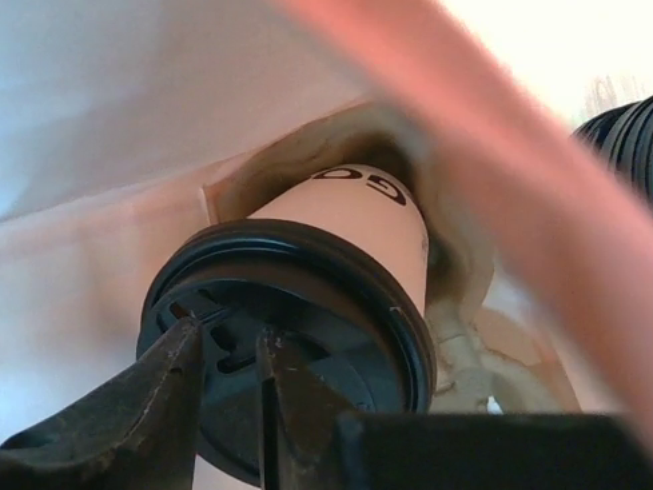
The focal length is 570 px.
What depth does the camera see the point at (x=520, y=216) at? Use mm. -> about 344 mm
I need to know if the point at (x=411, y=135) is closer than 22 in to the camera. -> yes
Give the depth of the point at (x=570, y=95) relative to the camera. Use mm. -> about 355 mm
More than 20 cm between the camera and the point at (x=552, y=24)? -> yes
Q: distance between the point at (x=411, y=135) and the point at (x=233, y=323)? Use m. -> about 0.186 m
